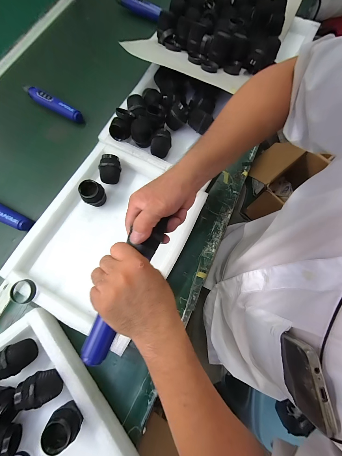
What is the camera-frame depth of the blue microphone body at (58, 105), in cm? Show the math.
Edge pixels: (23, 88), (84, 120)
Physical size across the view ≈ 19.3 cm
Apparent size = sqrt((84 - 23)^2 + (120 - 88)^2) = 69 px
Focal length ≈ 190 px
Distance = focal length * physical size / apparent size = 190 * 19.3 / 69 = 53.1 cm
